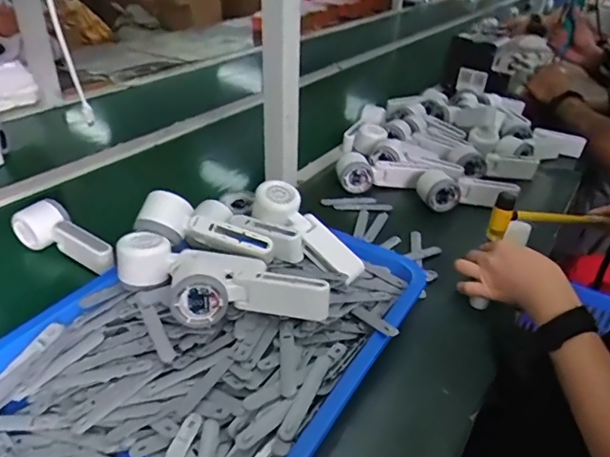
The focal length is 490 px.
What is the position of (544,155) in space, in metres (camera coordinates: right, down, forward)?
(0.491, -0.149, 0.997)

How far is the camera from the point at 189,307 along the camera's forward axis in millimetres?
499

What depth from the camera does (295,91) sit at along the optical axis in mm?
749

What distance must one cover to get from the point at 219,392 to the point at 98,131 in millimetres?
1096

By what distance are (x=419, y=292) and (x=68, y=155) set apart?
104.3 centimetres

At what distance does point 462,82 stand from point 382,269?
3.222ft

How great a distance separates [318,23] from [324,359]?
208.6cm

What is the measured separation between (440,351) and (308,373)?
0.151 meters

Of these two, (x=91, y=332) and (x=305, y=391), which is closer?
(x=305, y=391)

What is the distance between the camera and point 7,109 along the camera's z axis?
43.77 inches

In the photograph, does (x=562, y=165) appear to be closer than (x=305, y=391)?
No

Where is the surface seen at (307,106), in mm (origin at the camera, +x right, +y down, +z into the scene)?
(12, -658, 2616)

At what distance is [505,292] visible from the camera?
0.556m

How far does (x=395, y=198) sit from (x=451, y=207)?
0.105m

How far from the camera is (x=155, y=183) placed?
151.9cm

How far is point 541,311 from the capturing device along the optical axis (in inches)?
21.26

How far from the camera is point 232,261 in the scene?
55.0cm

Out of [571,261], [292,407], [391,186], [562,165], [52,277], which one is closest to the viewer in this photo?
[292,407]

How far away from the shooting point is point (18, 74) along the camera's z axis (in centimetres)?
112.9

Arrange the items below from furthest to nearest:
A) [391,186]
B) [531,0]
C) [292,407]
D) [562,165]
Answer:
[531,0] → [562,165] → [391,186] → [292,407]

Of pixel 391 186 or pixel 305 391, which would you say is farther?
pixel 391 186

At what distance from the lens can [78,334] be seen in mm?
509

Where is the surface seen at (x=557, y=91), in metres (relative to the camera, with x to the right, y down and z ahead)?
(0.695, -0.377, 1.336)
